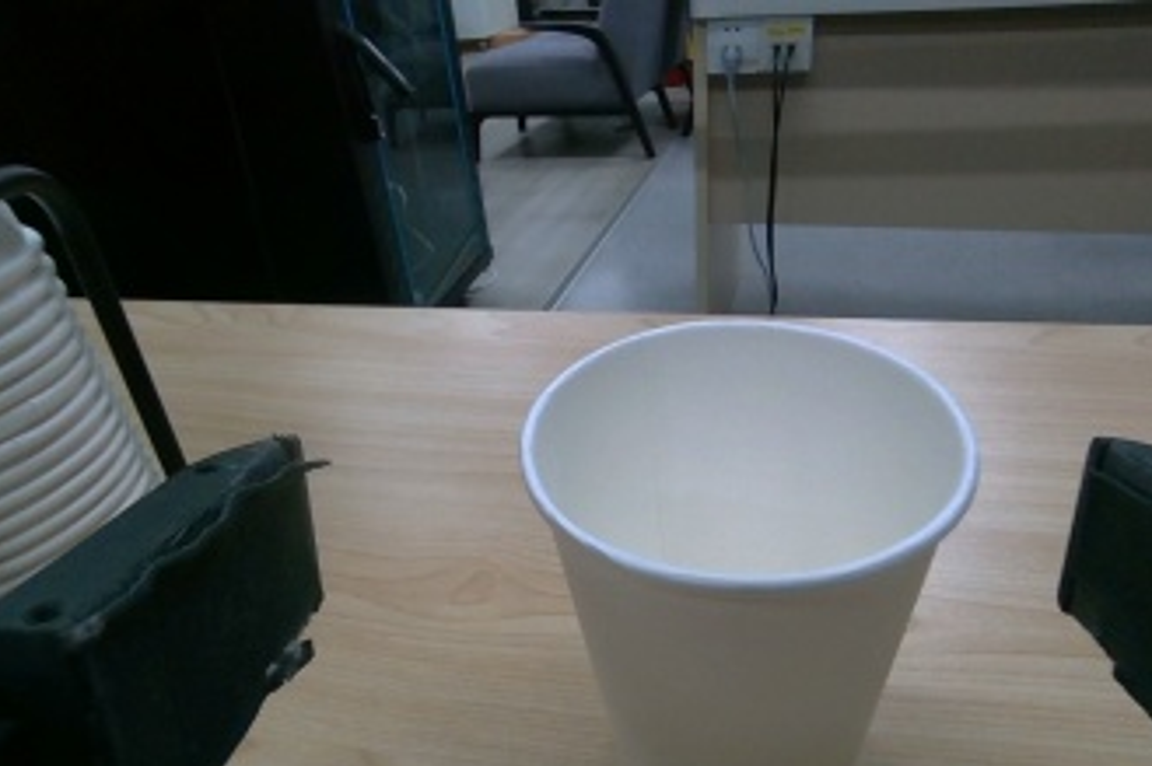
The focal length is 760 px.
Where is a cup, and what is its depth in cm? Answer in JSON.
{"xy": [754, 452], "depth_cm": 17.0}
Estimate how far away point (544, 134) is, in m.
3.554
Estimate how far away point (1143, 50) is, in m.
1.125
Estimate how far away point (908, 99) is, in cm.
123.9
